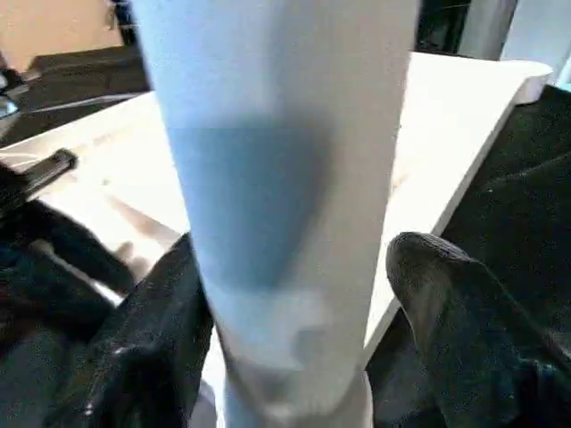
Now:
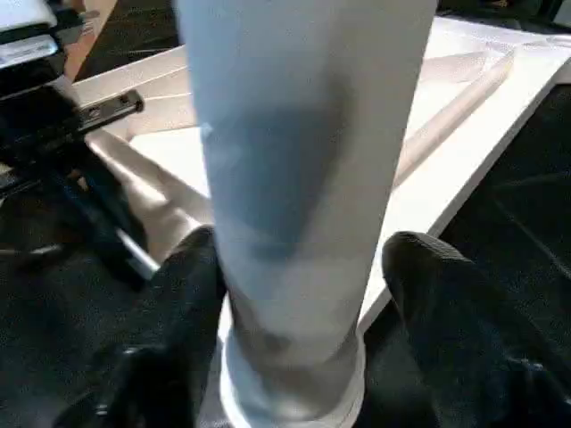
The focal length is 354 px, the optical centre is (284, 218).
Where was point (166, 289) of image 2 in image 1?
on the gripper
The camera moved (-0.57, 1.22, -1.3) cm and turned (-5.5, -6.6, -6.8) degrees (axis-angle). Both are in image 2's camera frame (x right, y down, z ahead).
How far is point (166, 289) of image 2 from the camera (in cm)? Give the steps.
In image 1: it moves with the camera, so can't triangulate
Depth ≈ 7.3 cm
